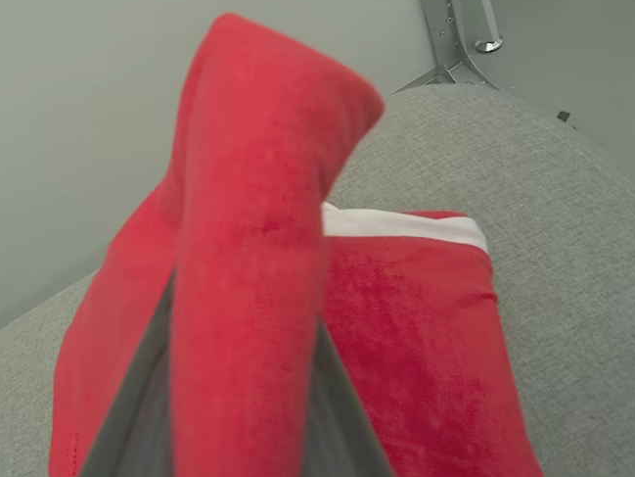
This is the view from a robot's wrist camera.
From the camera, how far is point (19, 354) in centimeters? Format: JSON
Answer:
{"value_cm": 29.6}
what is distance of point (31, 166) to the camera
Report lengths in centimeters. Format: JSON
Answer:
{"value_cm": 52.1}
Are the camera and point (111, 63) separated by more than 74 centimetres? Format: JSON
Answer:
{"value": false}
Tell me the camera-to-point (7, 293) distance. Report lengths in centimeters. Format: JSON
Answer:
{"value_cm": 65.9}
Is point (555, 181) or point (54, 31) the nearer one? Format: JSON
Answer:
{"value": "point (555, 181)"}
